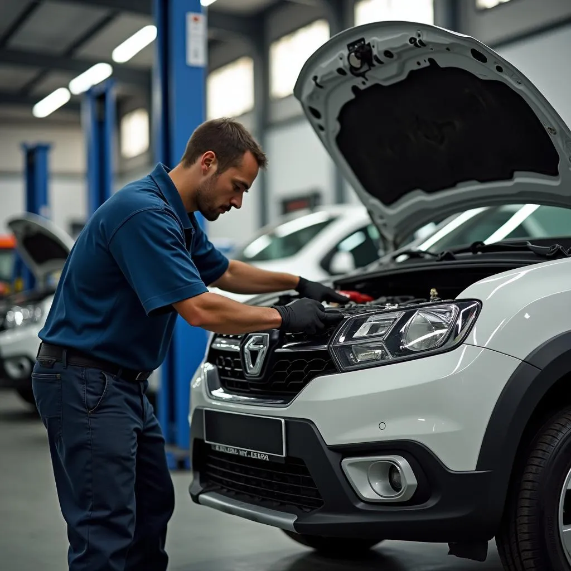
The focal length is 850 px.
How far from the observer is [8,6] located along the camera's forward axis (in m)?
15.4

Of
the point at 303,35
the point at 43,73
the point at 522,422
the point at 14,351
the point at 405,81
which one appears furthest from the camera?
the point at 43,73

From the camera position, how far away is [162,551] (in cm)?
266

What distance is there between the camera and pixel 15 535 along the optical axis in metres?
3.67

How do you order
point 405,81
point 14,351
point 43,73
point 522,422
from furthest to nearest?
1. point 43,73
2. point 14,351
3. point 405,81
4. point 522,422

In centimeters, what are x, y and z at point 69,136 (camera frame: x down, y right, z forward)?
(-408, -593, 2342)

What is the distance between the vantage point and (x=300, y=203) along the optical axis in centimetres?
1599

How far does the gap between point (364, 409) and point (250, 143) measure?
0.86 meters

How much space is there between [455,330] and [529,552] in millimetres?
633

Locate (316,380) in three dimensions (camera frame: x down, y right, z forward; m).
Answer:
(0.27, 0.09, 2.42)

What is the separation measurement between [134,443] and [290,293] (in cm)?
109

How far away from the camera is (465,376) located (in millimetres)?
2215

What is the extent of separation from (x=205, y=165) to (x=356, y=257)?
380 centimetres

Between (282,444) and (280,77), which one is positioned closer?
(282,444)

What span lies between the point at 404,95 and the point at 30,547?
92.1 inches

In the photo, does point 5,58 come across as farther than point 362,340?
Yes

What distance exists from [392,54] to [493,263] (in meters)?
0.84

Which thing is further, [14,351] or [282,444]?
[14,351]

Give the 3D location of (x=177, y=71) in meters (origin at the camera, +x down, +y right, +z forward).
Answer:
(-1.23, -0.62, 4.90)

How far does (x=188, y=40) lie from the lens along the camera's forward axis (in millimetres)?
4922

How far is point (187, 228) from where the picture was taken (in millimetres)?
2574

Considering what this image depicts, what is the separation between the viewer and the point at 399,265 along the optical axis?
3.27 meters

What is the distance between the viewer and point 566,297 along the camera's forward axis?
2396 mm
